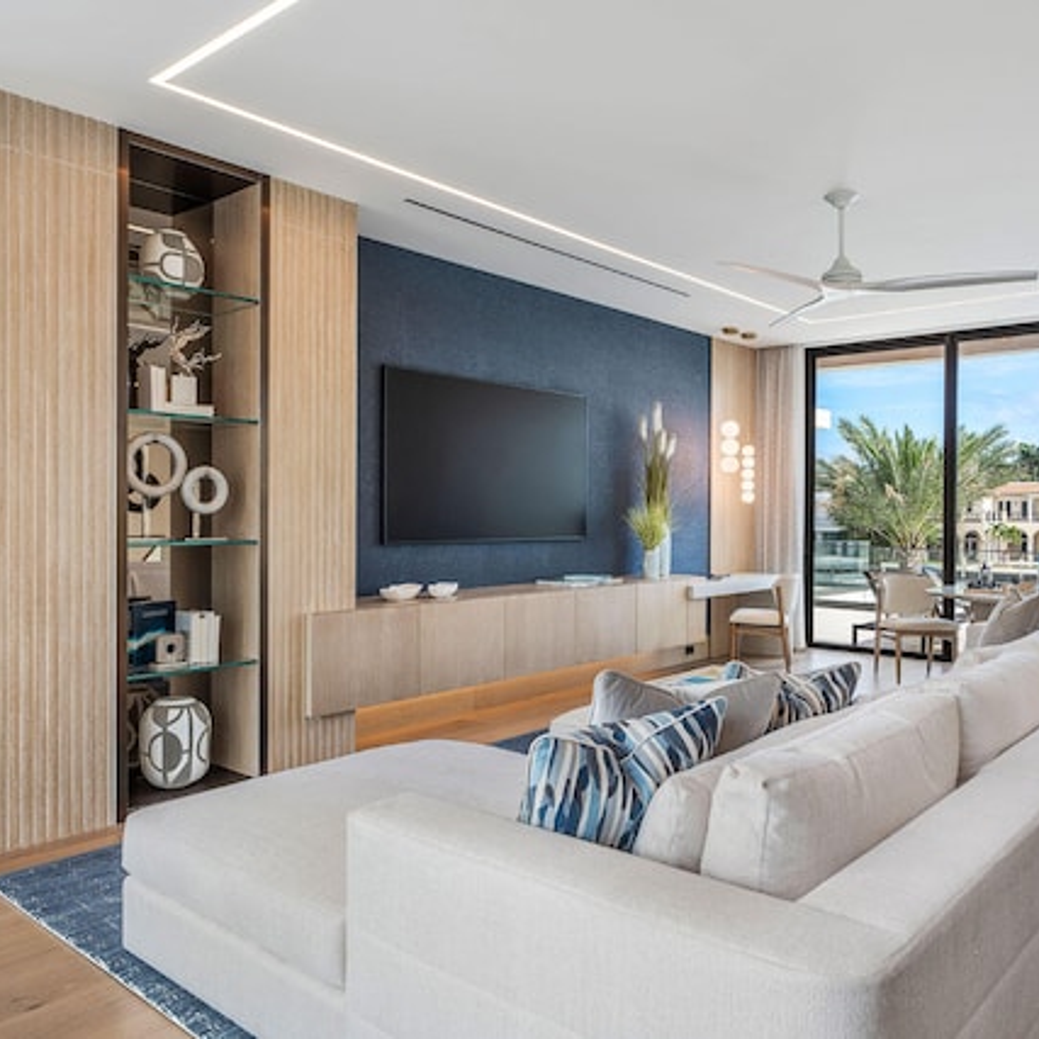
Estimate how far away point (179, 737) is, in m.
3.809
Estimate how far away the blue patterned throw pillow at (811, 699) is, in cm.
244.7
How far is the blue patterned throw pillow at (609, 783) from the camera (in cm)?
167.8
